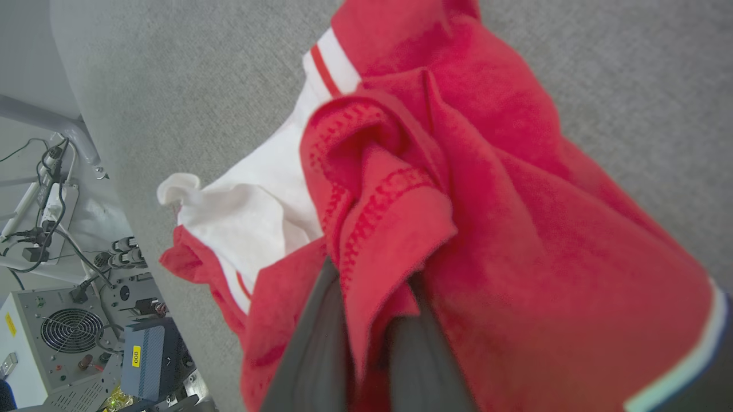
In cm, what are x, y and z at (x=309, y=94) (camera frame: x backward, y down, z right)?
(-10.6, -4.1, -2.1)

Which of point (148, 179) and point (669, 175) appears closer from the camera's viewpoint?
point (669, 175)

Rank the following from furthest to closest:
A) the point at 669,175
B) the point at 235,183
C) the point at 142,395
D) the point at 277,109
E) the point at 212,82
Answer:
the point at 142,395
the point at 212,82
the point at 277,109
the point at 235,183
the point at 669,175

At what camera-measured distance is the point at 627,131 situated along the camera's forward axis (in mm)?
91

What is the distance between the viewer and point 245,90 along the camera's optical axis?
15.2 cm

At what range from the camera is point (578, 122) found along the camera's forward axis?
0.317 ft

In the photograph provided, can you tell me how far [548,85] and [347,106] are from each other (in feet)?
0.255

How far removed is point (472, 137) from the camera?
0.281 ft

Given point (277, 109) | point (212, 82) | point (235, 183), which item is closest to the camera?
point (235, 183)

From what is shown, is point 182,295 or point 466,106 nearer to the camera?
point 466,106

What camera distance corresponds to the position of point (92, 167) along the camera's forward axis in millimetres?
765

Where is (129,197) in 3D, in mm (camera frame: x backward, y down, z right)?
(-191, -3, -162)

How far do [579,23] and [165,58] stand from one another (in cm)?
23.0

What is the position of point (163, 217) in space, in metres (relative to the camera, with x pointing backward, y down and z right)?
(-0.173, 0.010, -0.125)

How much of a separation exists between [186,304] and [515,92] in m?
0.193

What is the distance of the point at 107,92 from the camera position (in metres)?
0.211

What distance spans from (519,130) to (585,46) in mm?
45

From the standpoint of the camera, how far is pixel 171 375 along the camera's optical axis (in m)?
0.426

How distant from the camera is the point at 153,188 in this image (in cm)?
17.9

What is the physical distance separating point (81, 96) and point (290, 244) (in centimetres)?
27.2

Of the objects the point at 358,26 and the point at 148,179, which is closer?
the point at 358,26

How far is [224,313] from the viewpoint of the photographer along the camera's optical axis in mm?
135

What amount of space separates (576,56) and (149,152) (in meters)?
0.237
